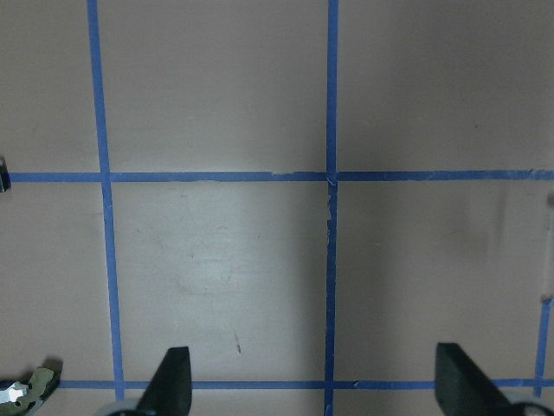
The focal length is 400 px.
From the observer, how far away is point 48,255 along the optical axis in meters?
0.440

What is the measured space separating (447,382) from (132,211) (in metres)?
0.371

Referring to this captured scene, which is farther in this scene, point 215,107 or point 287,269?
point 287,269

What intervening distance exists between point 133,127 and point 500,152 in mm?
384

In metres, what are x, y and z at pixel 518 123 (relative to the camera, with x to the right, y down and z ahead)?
(0.248, -0.089, 0.415)

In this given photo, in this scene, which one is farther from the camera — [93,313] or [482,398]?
[93,313]

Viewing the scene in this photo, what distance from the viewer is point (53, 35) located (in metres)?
0.404

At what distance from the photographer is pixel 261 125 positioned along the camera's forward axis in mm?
417

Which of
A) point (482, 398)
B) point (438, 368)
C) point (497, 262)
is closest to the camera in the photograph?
point (482, 398)

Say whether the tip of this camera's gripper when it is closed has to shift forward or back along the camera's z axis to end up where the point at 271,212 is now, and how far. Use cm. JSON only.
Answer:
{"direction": "forward", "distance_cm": 27.1}

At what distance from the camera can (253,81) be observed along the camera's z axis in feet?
1.347

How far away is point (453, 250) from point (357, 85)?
0.673ft

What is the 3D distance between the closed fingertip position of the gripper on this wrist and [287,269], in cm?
28.1

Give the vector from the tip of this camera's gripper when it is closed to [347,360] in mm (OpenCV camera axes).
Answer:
(65, 115, 297)

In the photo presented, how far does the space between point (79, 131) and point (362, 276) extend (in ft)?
1.113

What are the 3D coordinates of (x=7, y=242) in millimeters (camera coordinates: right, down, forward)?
(-297, 36, 438)

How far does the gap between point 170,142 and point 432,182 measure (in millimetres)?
280

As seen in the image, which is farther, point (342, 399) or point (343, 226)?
point (342, 399)

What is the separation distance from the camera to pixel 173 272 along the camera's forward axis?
0.442m

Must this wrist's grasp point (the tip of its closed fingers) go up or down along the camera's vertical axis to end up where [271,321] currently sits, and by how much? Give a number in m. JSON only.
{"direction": "down", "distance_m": 0.069}

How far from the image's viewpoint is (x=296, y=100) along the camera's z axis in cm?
41.3

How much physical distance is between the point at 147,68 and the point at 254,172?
0.151 meters

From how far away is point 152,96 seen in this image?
1.356ft

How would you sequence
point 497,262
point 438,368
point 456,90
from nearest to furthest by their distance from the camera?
point 438,368 < point 456,90 < point 497,262

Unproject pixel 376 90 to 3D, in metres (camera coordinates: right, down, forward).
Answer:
(0.100, -0.122, 0.411)

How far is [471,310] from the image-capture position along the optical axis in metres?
0.447

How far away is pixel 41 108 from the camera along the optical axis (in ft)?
1.364
